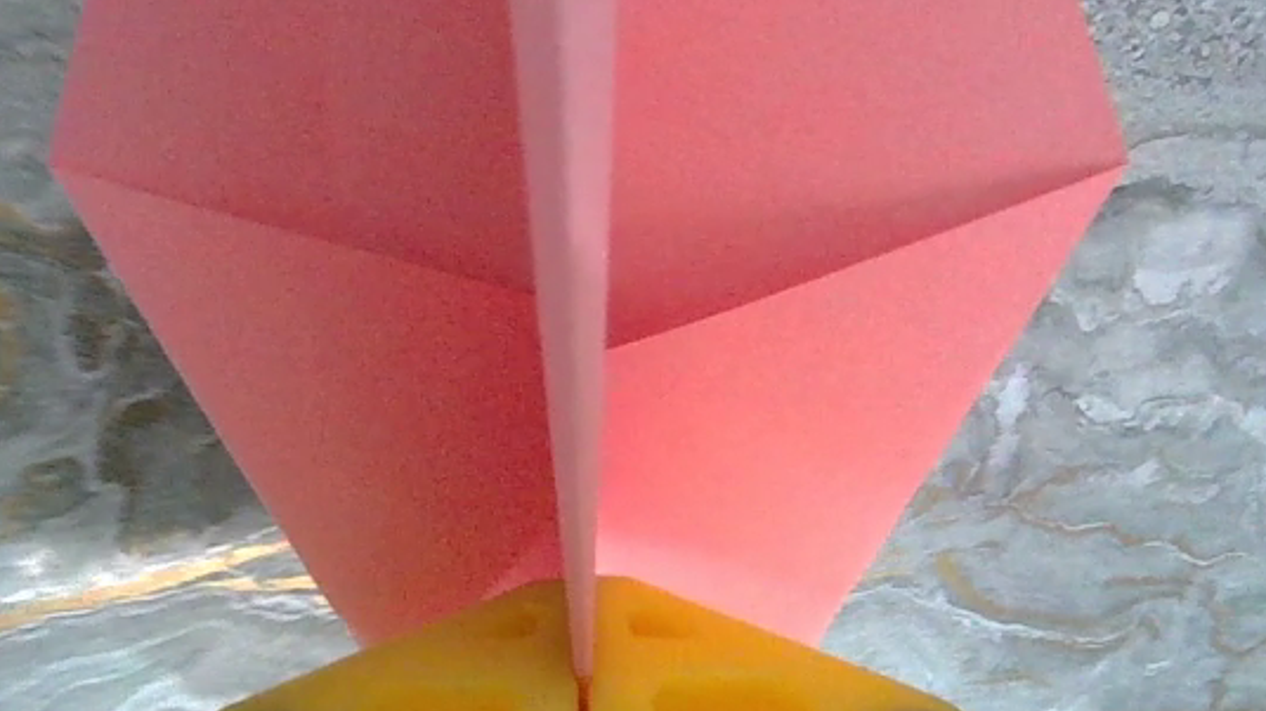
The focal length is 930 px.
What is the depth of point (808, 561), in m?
0.10
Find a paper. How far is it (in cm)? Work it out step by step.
Position in the image: (641, 320)
Edge pixels: (69, 188), (1106, 188)
Span in pixels = 1106 − 69 = 1037 px
Physical span ≈ 9.1 cm
Depth = focal length × physical span ÷ span in pixels = 930 × 9.1 ÷ 1037 = 8.2 cm
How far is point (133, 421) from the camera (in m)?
0.10
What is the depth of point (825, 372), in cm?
8.6
